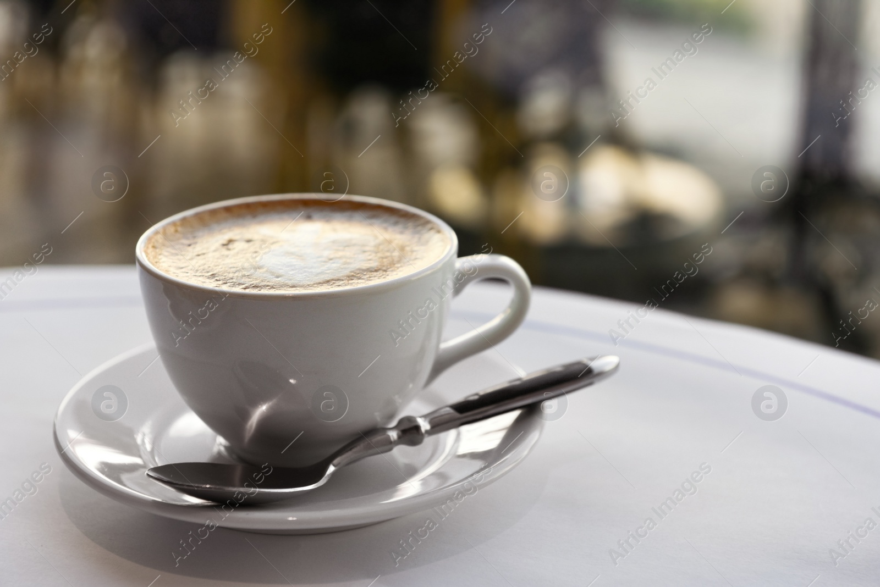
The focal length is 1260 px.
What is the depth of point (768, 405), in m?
0.409
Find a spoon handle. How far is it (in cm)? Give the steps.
Pixel: (482, 408)
Opposite edges: (331, 458), (619, 360)
Span in the image = √((619 − 331)² + (458 − 360)²) = 304 px
Physical span ≈ 9.2 cm
Depth = focal length × physical span / span in the image = 1260 × 9.2 / 304 = 38.1 cm
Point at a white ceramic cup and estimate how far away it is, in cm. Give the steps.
Pixel: (315, 347)
Opposite edges: (167, 368), (523, 315)
Span in the image = √((523 − 167)² + (368 − 315)²) = 360 px
Physical span ≈ 10.5 cm
Depth = focal length × physical span / span in the image = 1260 × 10.5 / 360 = 36.8 cm
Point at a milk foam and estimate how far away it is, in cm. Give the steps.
Pixel: (297, 247)
Opposite edges: (144, 249), (451, 242)
Span in the image = √((451 − 144)² + (249 − 242)²) = 307 px
Physical span ≈ 9.9 cm
Depth = focal length × physical span / span in the image = 1260 × 9.9 / 307 = 40.6 cm
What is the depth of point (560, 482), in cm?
36.8
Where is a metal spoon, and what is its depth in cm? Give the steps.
Pixel: (379, 439)
Opposite edges: (154, 478), (619, 362)
Span in the image = √((619 − 154)² + (478 − 362)²) = 479 px
Physical span ≈ 14.0 cm
Depth = focal length × physical span / span in the image = 1260 × 14.0 / 479 = 36.8 cm
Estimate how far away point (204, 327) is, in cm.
35.9
